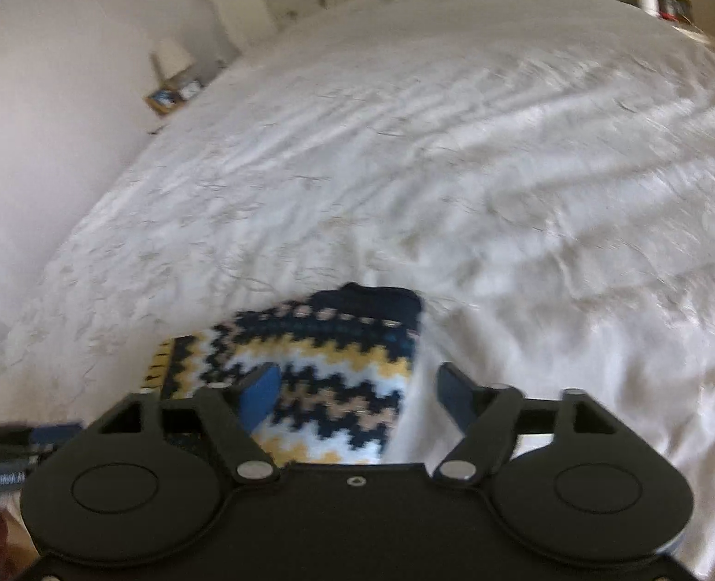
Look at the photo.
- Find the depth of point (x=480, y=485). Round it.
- Approximately 2 in.
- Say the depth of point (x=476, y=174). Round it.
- 14 in or so.
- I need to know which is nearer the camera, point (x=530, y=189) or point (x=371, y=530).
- Closer: point (x=371, y=530)
